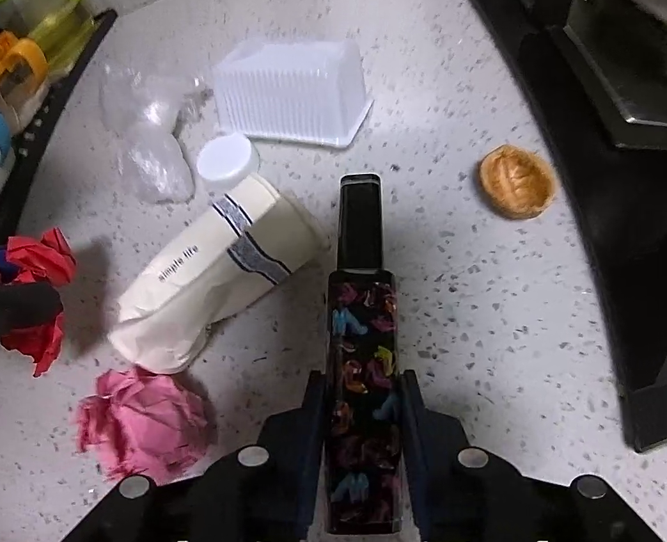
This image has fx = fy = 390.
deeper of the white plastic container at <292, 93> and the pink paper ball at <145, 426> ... white plastic container
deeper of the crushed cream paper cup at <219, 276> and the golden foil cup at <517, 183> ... golden foil cup
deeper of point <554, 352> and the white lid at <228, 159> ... white lid at <228, 159>
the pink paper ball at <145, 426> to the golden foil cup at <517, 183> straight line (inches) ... 7.3
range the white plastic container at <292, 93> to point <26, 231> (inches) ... 8.5
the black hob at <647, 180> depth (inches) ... 6.2
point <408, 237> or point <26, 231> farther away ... point <26, 231>
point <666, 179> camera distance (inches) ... 6.1
